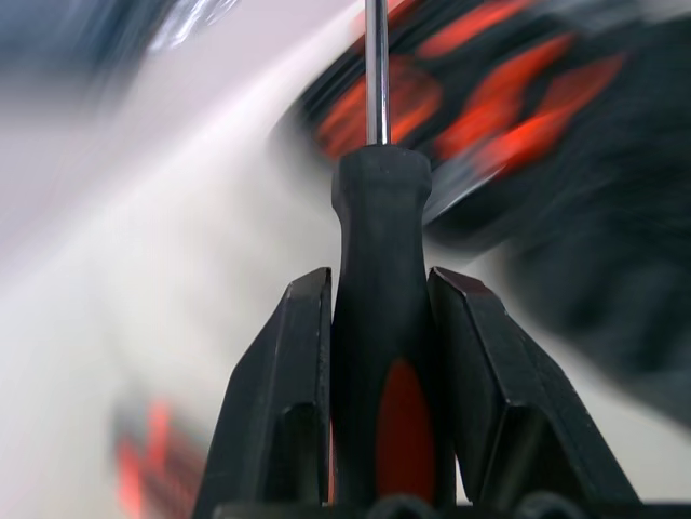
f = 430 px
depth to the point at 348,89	9.8 in
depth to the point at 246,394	2.4 in
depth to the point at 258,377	2.5 in
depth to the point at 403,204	3.7 in
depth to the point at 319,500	2.4 in
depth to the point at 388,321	3.1 in
